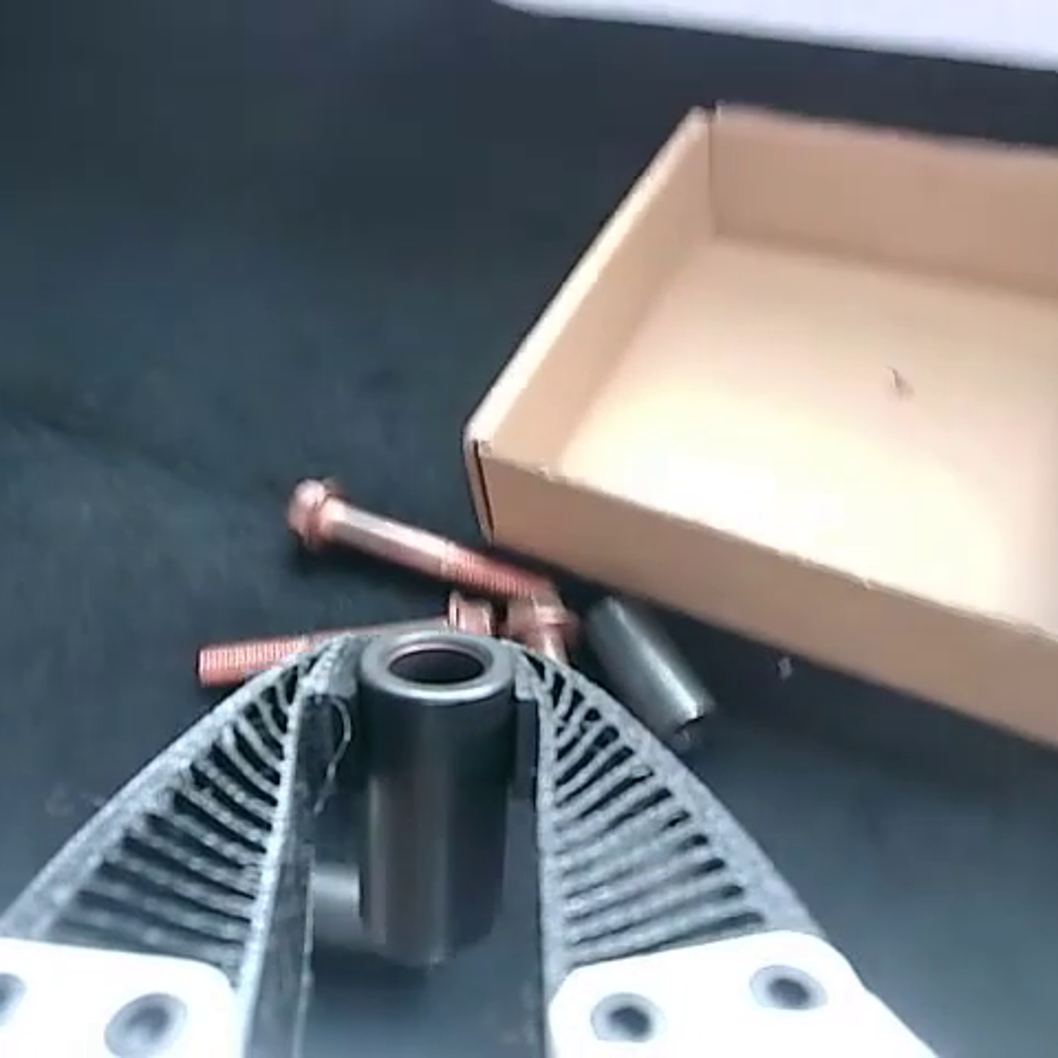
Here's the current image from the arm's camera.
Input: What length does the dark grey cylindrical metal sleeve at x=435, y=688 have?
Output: approx. 4.2 cm
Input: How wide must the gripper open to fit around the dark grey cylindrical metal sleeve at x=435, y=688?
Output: approx. 1.8 cm
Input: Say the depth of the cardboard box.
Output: approx. 27.5 cm
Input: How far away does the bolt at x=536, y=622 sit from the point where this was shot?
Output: approx. 23.4 cm
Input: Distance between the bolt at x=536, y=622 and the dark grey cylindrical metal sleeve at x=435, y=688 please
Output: approx. 12.1 cm
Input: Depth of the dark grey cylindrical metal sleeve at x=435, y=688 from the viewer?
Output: approx. 11.5 cm
